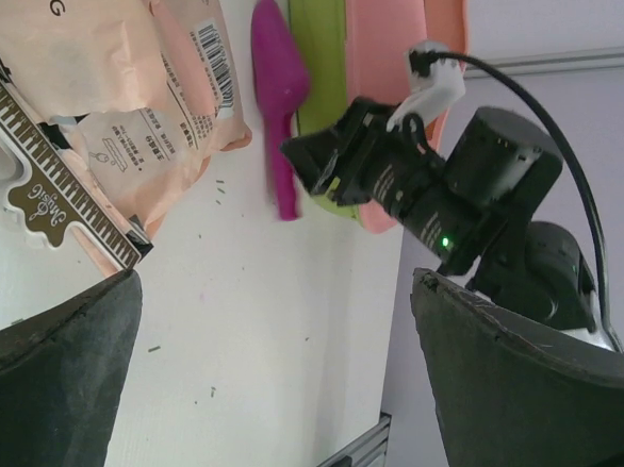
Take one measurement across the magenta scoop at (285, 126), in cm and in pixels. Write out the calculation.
Real span ≈ 23.0 cm
Opposite edges: (275, 3), (294, 218)
Span in pixels = sqrt((294 - 275)^2 + (218 - 3)^2) = 216 px
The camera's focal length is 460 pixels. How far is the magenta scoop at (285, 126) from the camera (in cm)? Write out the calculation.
Distance from the camera = focal length * real span / span in pixels = 460 * 23.0 / 216 = 49.0 cm
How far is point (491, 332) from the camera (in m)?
0.093
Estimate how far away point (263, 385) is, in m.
0.532
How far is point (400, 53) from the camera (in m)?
0.445
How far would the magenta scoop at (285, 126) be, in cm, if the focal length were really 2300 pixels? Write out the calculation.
Distance from the camera = focal length * real span / span in pixels = 2300 * 23.0 / 216 = 244.9 cm
